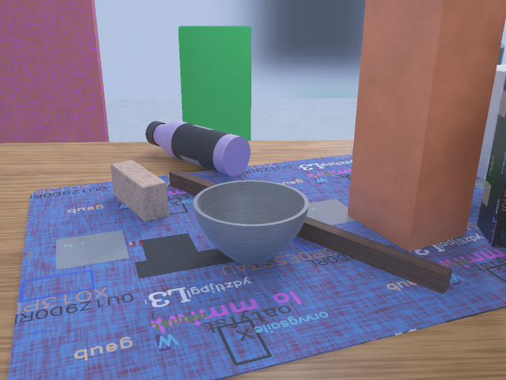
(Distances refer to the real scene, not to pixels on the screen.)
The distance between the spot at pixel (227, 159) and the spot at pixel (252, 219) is 136 mm.
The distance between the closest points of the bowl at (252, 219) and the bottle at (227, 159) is 119 mm.
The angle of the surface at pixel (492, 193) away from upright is 0°.
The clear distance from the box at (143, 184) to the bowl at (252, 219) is 59 mm.
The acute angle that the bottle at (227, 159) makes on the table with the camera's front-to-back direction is 49°.
